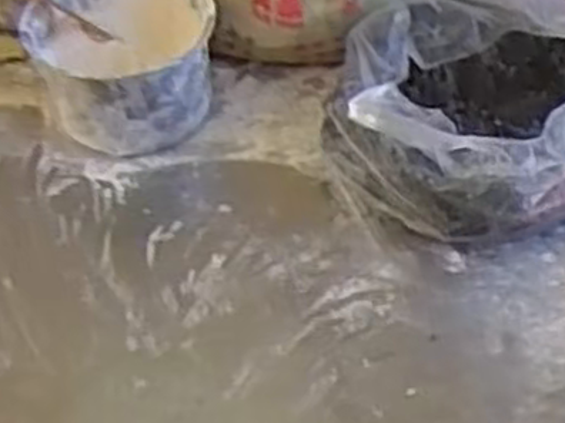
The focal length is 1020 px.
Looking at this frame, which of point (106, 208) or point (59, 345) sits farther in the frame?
point (106, 208)

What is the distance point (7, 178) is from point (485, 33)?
419 mm

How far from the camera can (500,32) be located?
85.7 centimetres

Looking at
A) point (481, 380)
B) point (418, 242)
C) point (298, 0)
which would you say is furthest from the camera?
point (298, 0)

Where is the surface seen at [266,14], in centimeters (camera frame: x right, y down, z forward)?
(-1.4, -17.3, 90.6)

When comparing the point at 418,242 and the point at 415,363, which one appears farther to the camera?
the point at 418,242

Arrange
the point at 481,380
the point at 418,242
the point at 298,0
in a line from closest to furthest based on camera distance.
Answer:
the point at 481,380 → the point at 418,242 → the point at 298,0

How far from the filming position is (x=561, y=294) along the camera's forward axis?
0.76m

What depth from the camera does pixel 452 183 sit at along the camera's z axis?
2.486ft

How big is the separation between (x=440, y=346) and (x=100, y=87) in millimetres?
336

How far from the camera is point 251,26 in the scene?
91.6 cm

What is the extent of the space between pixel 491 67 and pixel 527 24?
0.152 ft

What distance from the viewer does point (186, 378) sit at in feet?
2.34

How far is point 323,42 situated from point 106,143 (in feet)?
0.68

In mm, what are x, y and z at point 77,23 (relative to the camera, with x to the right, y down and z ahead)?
(-176, -162, 902)

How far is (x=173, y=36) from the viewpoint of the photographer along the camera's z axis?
2.989 feet

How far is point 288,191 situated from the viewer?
0.84 m

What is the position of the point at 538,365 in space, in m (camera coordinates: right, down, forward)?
(0.183, 0.110, 0.712)

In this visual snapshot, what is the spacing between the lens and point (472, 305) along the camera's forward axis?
2.464 ft

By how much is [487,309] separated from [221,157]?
0.885 ft

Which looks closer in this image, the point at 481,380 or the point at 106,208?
the point at 481,380

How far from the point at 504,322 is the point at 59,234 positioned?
1.160ft

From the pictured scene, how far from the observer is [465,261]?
781mm
